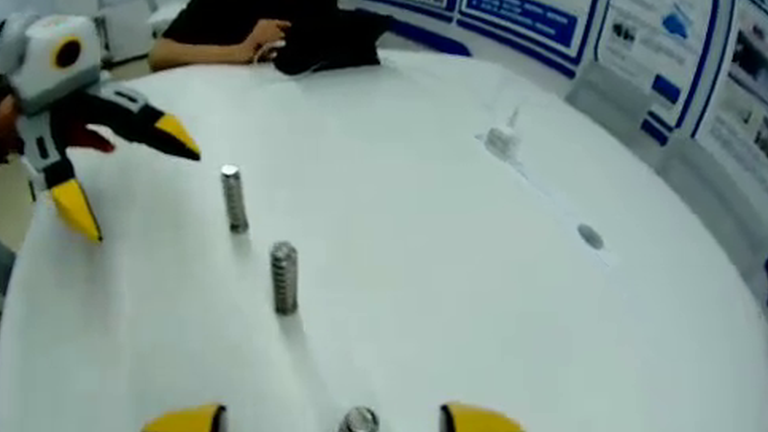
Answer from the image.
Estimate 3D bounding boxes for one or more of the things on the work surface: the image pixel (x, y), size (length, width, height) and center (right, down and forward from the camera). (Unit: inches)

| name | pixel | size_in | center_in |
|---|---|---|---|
| silver metal bolt | [283, 256] | [0.5, 0.4, 2.2] | [-2.3, 1.6, 7.4] |

